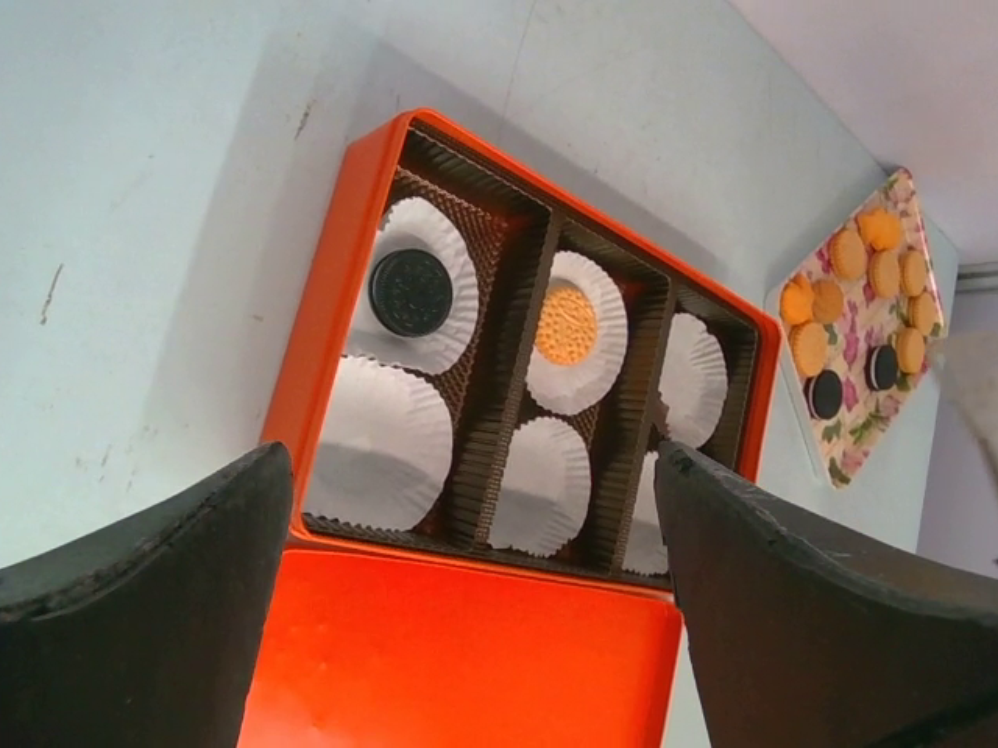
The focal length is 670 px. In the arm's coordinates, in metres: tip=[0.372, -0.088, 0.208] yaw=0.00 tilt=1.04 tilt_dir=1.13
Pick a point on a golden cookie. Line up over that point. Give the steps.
Golden cookie: at (569, 328)
Spot straight below the gripper: (224, 421)
Error right in the picture ≈ 0.203 m
Error up in the picture ≈ 0.052 m
Picture right, in the arm's axes = (cos(yaw), sin(yaw)) = (cos(0.00), sin(0.00)) = (1.000, 0.000)
Picture up, in the arm's axes = (-sin(yaw), cos(yaw)) = (0.000, 1.000)
Move = error right × picture right + error up × picture up = 0.203 × (1.000, 0.000) + 0.052 × (0.000, 1.000) = (0.203, 0.052) m
Goal = tip + move = (0.372, -0.088) + (0.203, 0.052) = (0.575, -0.036) m
Length of the move = √(0.203² + 0.052²) = 0.210 m
Lined up before moving (within 0.02 m)? 0.210 ≥ 0.02, so no
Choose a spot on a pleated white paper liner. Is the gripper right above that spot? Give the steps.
Pleated white paper liner: at (418, 226)
Spot straight below the gripper: (224, 421)
Error right in the picture ≈ 0.096 m
Error up in the picture ≈ 0.100 m
Picture right, in the arm's axes = (cos(yaw), sin(yaw)) = (cos(0.00), sin(0.00)) = (1.000, 0.000)
Picture up, in the arm's axes = (-sin(yaw), cos(yaw)) = (0.000, 1.000)
Move = error right × picture right + error up × picture up = 0.096 × (1.000, 0.000) + 0.100 × (0.000, 1.000) = (0.096, 0.100) m
Goal = tip + move = (0.372, -0.088) + (0.096, 0.100) = (0.468, 0.012) m
Length of the move = √(0.096² + 0.100²) = 0.139 m
Lined up (within 0.02 m)? 0.139 ≥ 0.02, so no
